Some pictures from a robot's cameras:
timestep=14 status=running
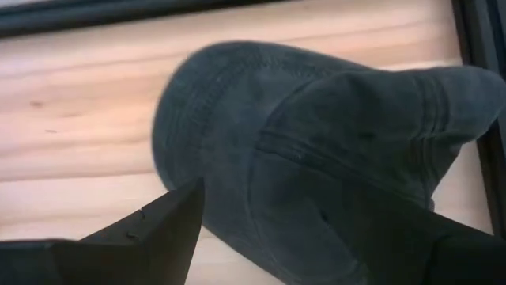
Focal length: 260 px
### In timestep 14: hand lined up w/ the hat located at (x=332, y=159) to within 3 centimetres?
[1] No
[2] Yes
1

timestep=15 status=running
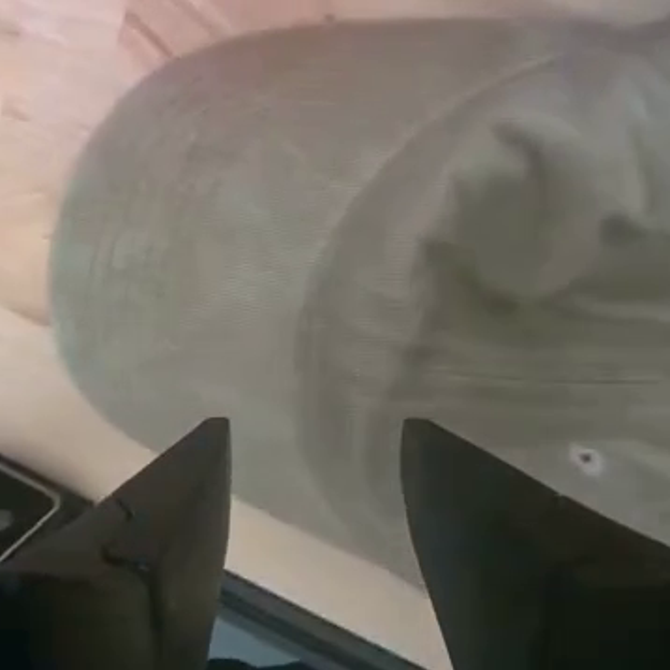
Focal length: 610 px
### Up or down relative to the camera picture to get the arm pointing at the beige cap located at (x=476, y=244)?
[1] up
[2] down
1

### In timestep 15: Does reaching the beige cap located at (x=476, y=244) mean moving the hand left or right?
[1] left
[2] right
2

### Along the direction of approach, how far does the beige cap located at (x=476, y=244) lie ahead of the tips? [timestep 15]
2.3 centimetres.

